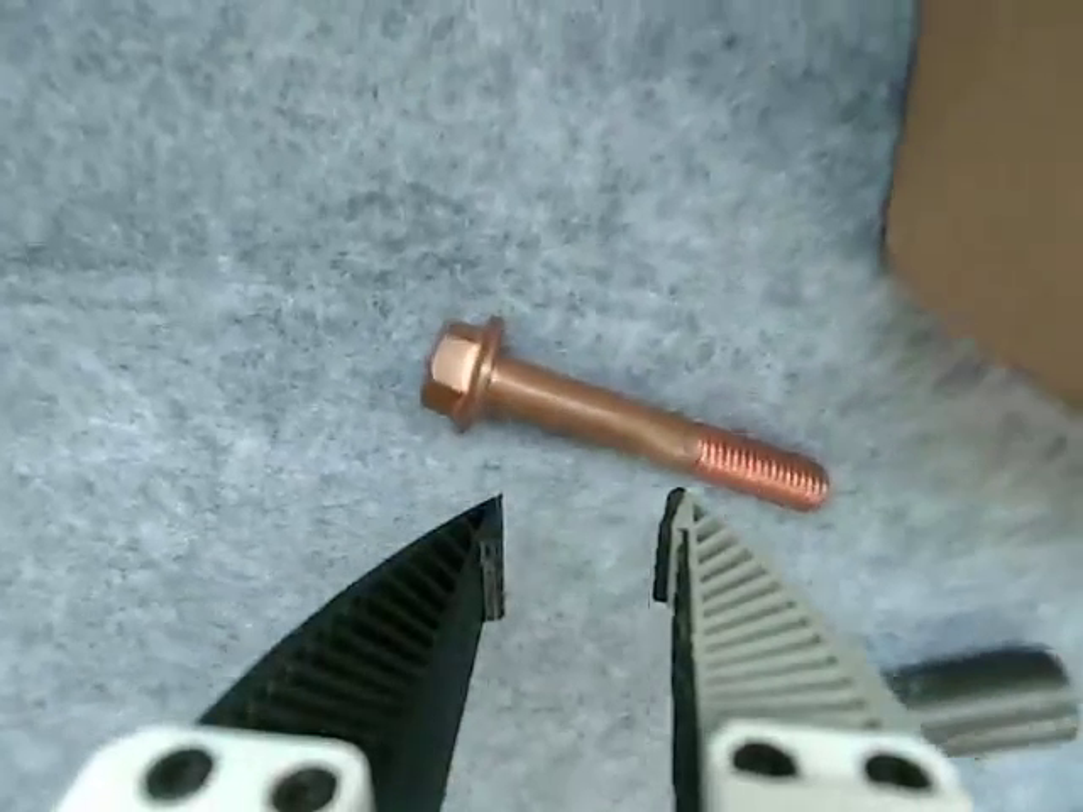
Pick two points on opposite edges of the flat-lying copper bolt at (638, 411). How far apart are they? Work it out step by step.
Real size: about 6.0 cm
Edge pixels: (429, 361), (763, 441)
Size in pixels = sqrt((763 - 429)^2 + (441 - 361)^2) = 343 px
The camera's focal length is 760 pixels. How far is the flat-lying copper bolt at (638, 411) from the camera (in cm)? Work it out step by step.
Depth = focal length * real size / size in pixels = 760 * 6.0 / 343 = 13.3 cm
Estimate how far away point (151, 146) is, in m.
0.120
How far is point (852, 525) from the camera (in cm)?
14.7
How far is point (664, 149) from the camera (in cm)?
12.0
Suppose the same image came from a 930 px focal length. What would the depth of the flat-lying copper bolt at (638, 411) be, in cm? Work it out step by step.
Depth = focal length * real size / size in pixels = 930 * 6.0 / 343 = 16.3 cm
